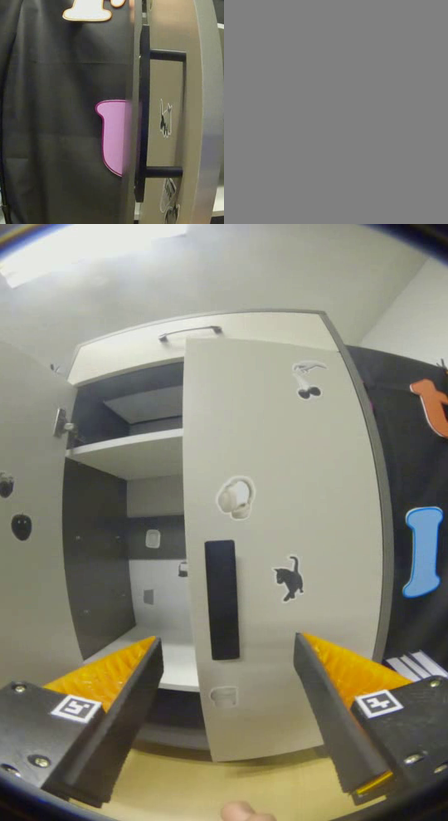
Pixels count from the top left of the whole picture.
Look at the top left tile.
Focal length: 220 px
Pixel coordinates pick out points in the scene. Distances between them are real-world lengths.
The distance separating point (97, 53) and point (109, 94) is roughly 168 mm.
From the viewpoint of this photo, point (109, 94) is 712 mm away.
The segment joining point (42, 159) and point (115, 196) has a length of 299 mm.
